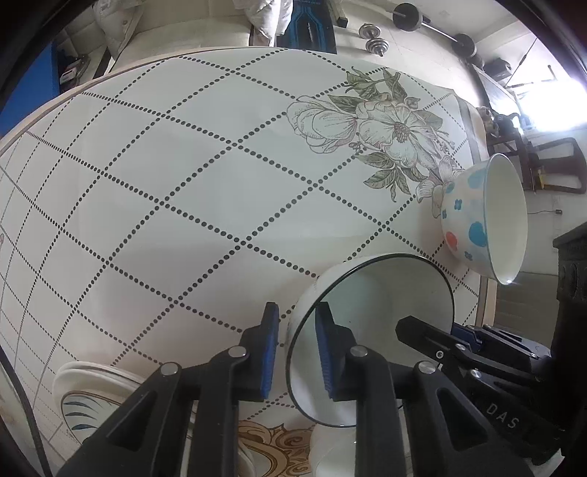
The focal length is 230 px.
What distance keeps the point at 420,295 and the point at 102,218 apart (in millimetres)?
227

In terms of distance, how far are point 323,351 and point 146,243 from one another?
12.5cm

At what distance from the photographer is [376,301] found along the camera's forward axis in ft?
0.509

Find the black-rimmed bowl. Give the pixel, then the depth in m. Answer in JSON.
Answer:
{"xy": [382, 294], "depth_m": 0.154}

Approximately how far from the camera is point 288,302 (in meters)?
0.149

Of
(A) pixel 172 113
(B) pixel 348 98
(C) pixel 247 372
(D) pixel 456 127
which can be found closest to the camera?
(C) pixel 247 372

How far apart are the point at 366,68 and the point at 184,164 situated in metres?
0.176

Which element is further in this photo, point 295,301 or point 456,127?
point 456,127

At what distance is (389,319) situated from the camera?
0.155 m

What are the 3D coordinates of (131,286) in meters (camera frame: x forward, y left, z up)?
(0.124, 0.112, -0.025)

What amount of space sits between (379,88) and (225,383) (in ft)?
0.751

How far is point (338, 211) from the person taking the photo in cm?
15.2

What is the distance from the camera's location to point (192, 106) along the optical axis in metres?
0.123

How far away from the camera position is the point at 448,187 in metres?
0.162

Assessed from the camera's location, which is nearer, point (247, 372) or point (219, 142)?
point (247, 372)

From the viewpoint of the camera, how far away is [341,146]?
149 millimetres

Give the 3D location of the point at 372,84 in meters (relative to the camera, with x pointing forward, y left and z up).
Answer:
(0.151, -0.069, 0.145)

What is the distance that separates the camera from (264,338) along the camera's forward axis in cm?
8.7
